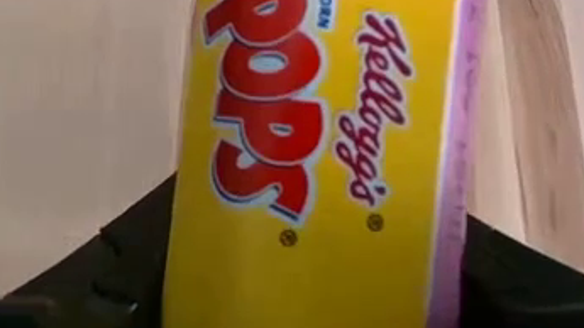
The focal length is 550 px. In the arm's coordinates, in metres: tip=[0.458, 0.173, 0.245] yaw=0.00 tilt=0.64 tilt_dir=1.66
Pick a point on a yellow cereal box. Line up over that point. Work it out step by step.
Yellow cereal box: at (334, 107)
Where the gripper would land: (287, 184)
Error right in the picture ≈ 0.004 m
Error up in the picture ≈ 0.003 m
Picture right, in the arm's axes = (cos(yaw), sin(yaw)) = (cos(0.00), sin(0.00)) = (1.000, 0.000)
Picture up, in the arm's axes = (-sin(yaw), cos(yaw)) = (0.000, 1.000)
Move = error right × picture right + error up × picture up = 0.004 × (1.000, 0.000) + 0.003 × (0.000, 1.000) = (0.004, 0.003) m
Target = tip + move = (0.458, 0.173) + (0.004, 0.003) = (0.462, 0.176) m
Length of the move = √(0.004² + 0.003²) = 0.005 m
Lined up before the move (within 0.02 m)? 0.005 < 0.02, so yes
